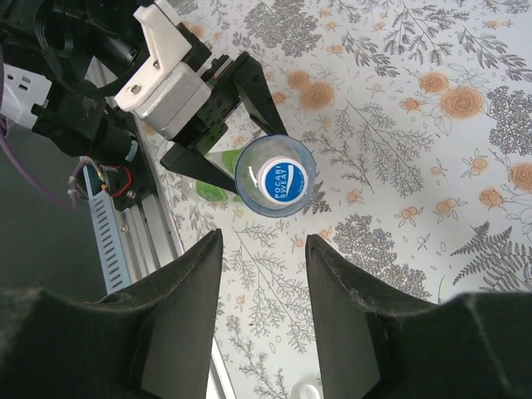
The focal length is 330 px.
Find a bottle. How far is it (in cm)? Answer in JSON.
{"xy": [276, 166], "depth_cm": 19.9}
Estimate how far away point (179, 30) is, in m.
0.18
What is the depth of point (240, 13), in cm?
55.2
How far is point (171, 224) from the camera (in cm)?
45.4
